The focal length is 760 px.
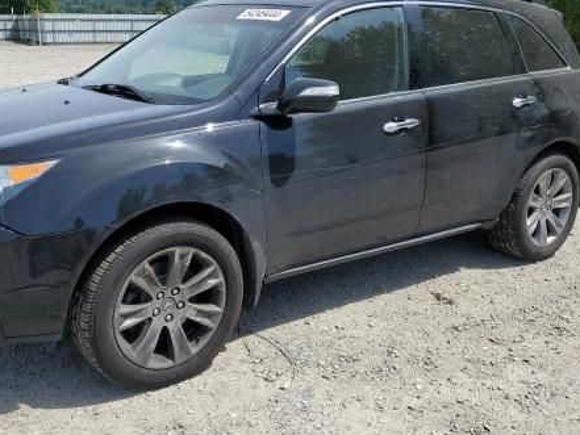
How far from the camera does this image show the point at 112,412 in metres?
3.29

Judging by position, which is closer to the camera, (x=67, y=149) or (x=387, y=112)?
(x=67, y=149)

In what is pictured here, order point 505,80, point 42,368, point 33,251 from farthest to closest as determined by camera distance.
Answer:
1. point 505,80
2. point 42,368
3. point 33,251

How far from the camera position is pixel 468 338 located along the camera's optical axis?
13.6 ft

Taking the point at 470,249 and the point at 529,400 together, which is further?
the point at 470,249

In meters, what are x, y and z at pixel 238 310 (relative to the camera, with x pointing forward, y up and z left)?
(3.71, -0.46, 0.25)

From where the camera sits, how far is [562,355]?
399 cm

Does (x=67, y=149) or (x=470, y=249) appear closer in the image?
(x=67, y=149)

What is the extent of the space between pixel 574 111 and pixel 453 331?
2.03 meters

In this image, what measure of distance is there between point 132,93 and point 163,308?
120 cm

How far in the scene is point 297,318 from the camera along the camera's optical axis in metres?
4.32

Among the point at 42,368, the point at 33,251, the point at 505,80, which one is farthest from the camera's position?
the point at 505,80

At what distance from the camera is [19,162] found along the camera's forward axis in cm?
308

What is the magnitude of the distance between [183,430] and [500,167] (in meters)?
2.73

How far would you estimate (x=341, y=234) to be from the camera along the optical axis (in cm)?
409

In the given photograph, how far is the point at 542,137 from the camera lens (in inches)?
200

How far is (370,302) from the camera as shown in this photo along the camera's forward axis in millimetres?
4588

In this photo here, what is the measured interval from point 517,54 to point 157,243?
2935 mm

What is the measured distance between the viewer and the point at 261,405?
3394 millimetres

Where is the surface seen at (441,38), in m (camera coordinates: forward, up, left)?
(4.55, 1.07, -0.90)

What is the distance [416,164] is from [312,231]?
0.79 meters

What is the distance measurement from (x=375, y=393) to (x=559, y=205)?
2.58 metres

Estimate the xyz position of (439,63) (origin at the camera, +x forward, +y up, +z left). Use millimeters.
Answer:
(4502, 911, -885)
